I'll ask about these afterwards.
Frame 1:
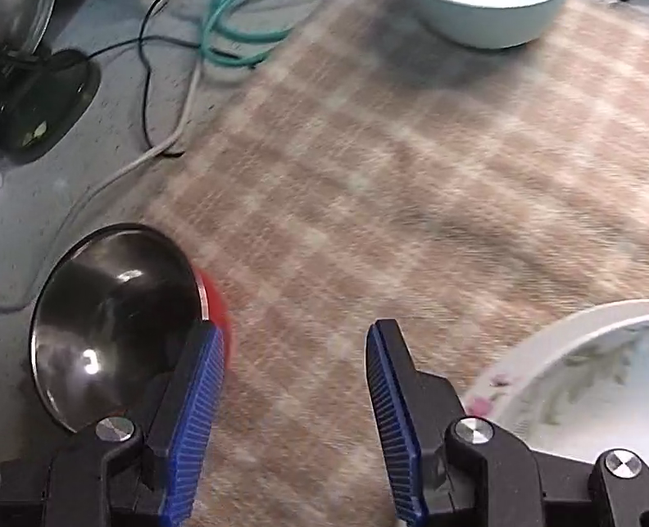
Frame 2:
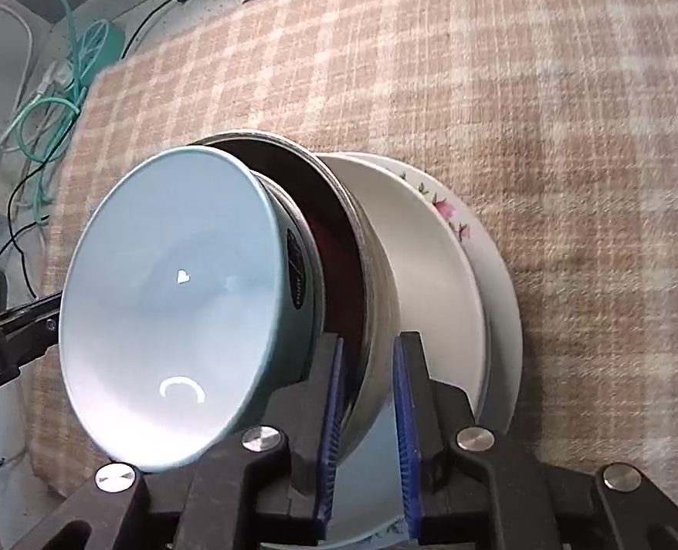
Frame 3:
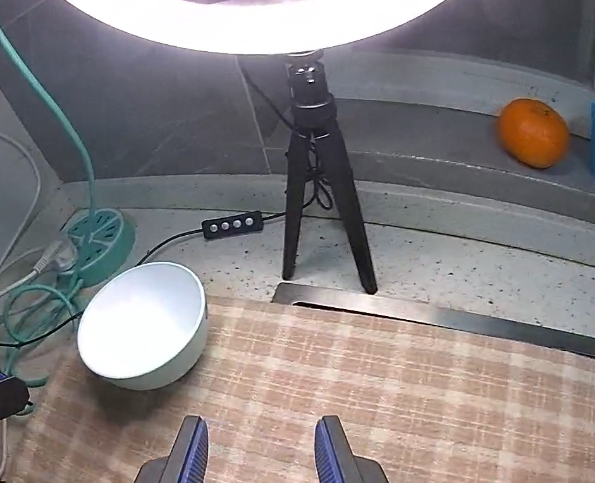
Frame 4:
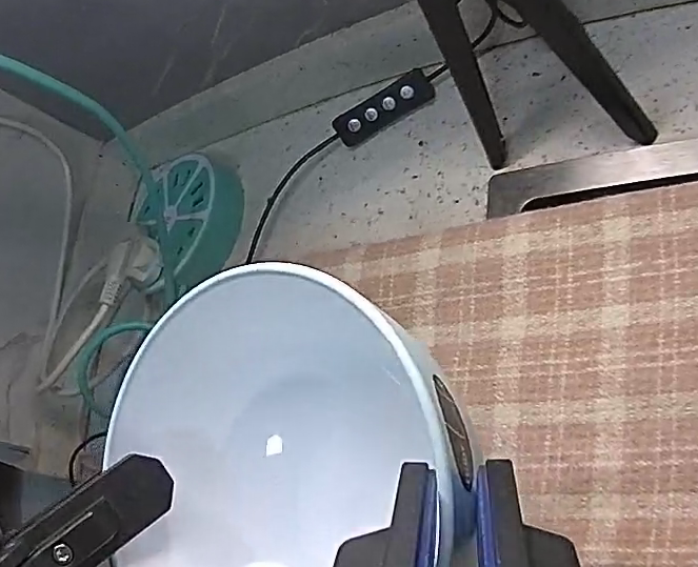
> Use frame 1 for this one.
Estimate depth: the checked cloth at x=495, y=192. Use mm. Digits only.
255
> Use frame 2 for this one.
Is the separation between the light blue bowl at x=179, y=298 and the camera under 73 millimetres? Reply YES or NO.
NO.
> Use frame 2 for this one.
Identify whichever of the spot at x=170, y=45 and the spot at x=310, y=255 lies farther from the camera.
spot at x=170, y=45
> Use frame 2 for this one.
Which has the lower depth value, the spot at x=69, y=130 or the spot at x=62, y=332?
spot at x=62, y=332
